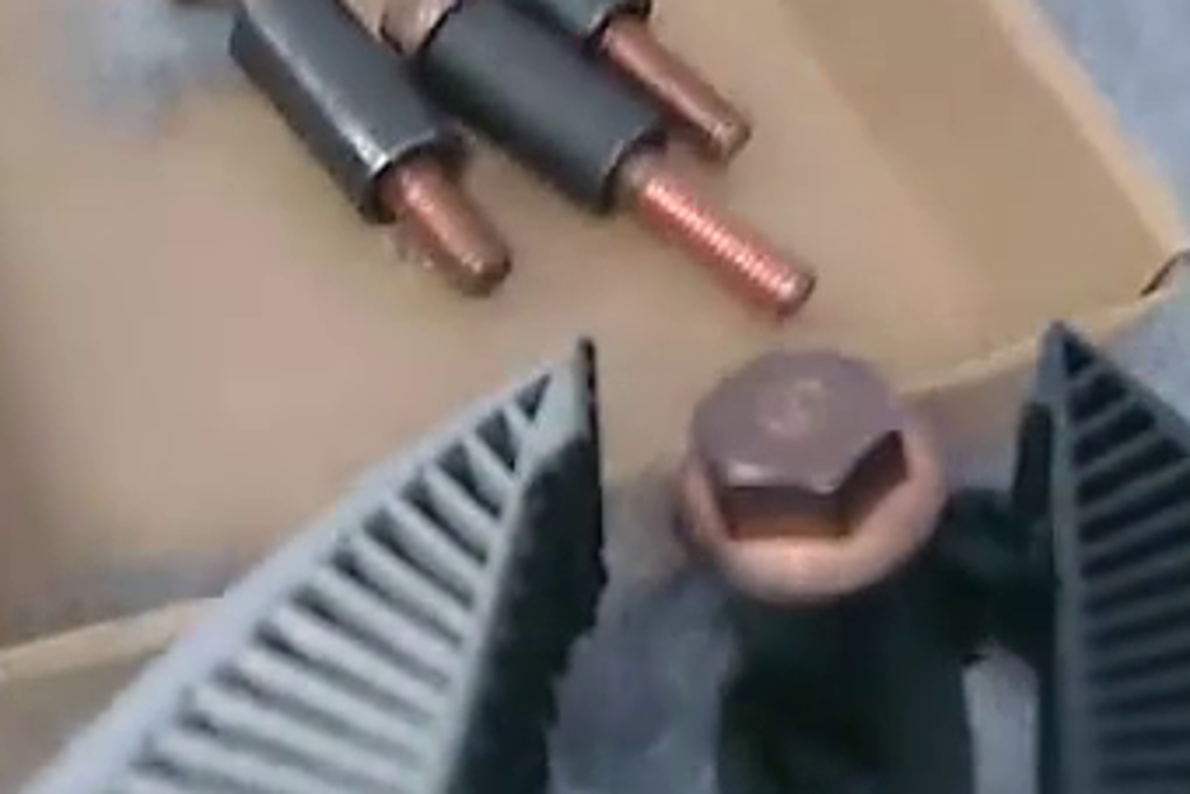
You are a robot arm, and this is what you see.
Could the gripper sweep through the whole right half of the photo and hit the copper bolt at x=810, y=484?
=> yes
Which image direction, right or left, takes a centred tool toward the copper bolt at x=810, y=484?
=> right
